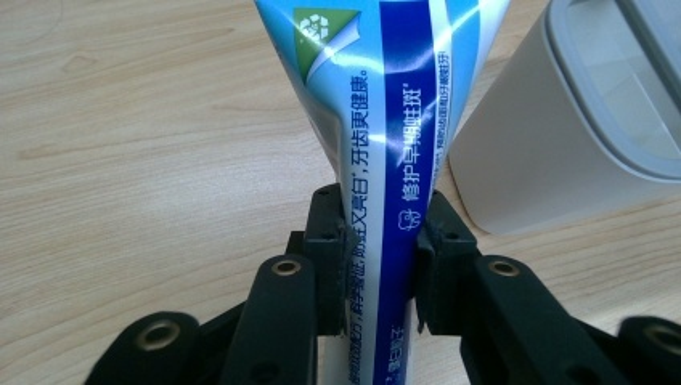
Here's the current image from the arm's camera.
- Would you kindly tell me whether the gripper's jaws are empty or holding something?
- Holding something
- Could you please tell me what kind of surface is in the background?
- A light wood-grain surface
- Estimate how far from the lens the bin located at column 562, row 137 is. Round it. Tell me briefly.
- Somewhere near 12 centimetres.
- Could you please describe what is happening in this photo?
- A black two-fingered gripper is holding a blue and white tube with Chinese writing on it, which looks like toothpaste. A pale, light-coloured container stands to the right, and everything is above a light wood-grain surface.
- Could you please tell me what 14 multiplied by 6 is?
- 84
